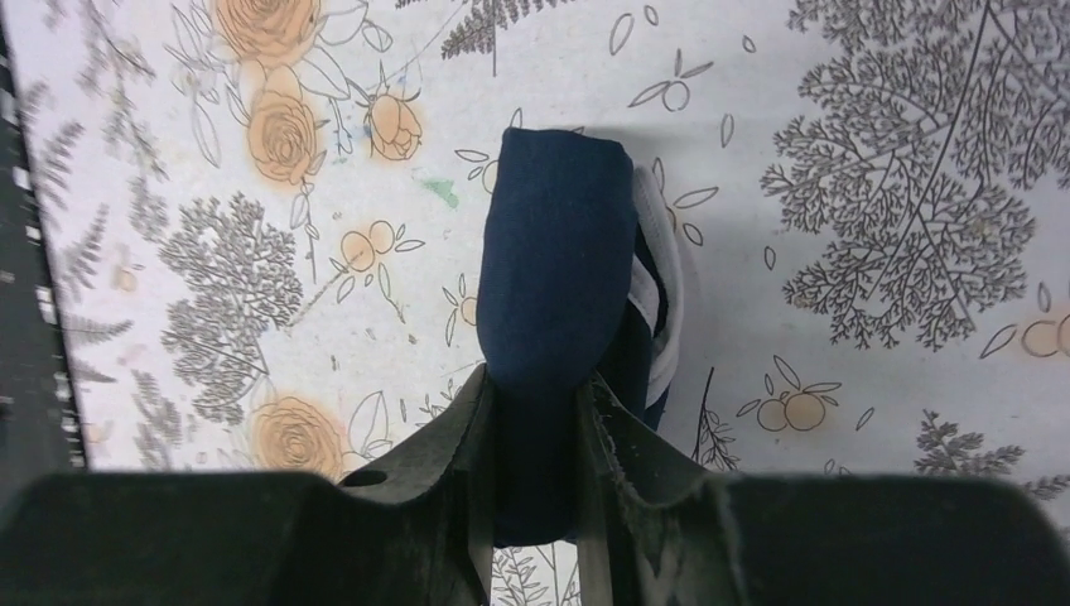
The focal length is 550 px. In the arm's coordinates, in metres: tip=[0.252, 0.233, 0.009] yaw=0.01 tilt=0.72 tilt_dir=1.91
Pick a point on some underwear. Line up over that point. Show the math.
Underwear: pixel (557, 253)
Spot straight below the gripper: (537, 376)
Error right in the picture ~ 0.011 m
Error up in the picture ~ 0.036 m
Picture right, in the arm's axes = (cos(yaw), sin(yaw)) = (cos(0.01), sin(0.01)) = (1.000, 0.010)
Picture up, in the arm's axes = (-sin(yaw), cos(yaw)) = (-0.010, 1.000)
Move = error right * picture right + error up * picture up = 0.011 * (1.000, 0.010) + 0.036 * (-0.010, 1.000) = (0.011, 0.036) m
New position = tip + move = (0.252, 0.233) + (0.011, 0.036) = (0.263, 0.269) m
Length of the move = sqrt(0.011**2 + 0.036**2) = 0.038 m
Lined up already (within 0.02 m)? 0.038 >= 0.02, so no
